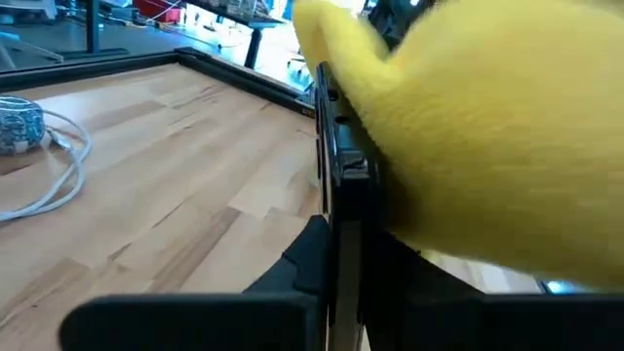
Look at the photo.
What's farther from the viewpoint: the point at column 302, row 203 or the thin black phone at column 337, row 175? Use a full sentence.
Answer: Ranking the point at column 302, row 203 and the thin black phone at column 337, row 175 by depth, the farther comes out as the point at column 302, row 203.
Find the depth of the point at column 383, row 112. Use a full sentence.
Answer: The range from the camera to the point at column 383, row 112 is 3.5 in.
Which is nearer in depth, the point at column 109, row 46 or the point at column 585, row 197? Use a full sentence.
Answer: Of the point at column 109, row 46 and the point at column 585, row 197, nearest the camera position is the point at column 585, row 197.
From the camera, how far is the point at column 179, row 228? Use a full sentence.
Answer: In camera coordinates, the point at column 179, row 228 has a depth of 12.1 in.
